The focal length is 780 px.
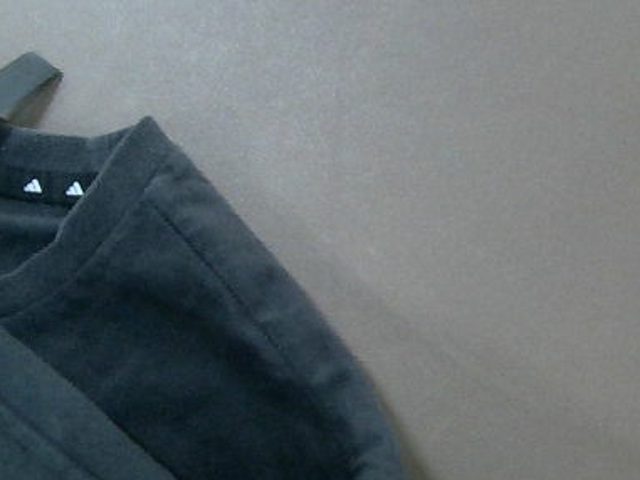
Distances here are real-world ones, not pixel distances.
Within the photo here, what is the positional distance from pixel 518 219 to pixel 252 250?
78 millimetres

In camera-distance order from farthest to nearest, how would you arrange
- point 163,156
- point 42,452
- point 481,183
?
point 163,156 > point 481,183 > point 42,452

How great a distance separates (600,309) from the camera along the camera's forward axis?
207 millimetres

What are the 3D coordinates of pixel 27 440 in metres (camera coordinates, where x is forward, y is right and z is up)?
(0.201, -0.076, -0.053)

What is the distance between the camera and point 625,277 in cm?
20.8

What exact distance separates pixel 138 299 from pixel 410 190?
90 millimetres

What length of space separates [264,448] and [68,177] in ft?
0.364

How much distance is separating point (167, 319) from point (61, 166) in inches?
2.58

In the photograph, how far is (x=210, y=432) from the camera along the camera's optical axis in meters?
0.226

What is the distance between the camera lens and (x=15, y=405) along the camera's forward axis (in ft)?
0.676

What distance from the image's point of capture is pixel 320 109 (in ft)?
0.807

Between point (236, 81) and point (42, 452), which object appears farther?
point (236, 81)

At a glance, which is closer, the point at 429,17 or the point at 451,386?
the point at 451,386

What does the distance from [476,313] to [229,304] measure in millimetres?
72

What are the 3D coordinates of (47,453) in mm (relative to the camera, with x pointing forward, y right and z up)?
(198, -70, -55)

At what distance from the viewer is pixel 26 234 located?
0.848ft

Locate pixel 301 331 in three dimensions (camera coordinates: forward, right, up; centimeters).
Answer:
(22.4, -0.5, -2.7)

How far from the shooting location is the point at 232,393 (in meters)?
0.226

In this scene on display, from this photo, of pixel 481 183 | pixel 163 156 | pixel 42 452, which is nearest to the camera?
pixel 42 452

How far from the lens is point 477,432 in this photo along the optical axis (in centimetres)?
20.8

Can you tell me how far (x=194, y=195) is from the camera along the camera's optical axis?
9.51 inches
